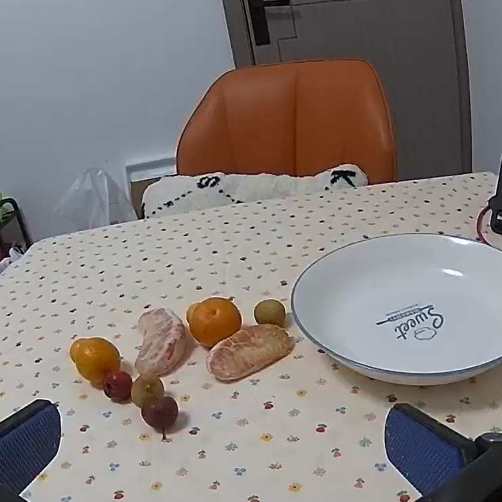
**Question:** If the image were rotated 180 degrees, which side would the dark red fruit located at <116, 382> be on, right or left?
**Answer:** Right

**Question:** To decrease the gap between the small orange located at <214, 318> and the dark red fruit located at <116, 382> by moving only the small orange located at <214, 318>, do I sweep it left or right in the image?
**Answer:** Left

